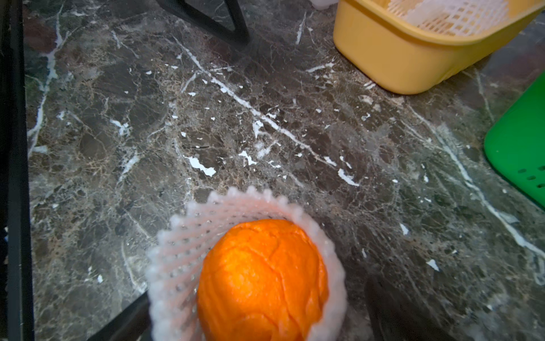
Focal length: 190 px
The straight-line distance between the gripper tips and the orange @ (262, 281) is 0.02 metres.
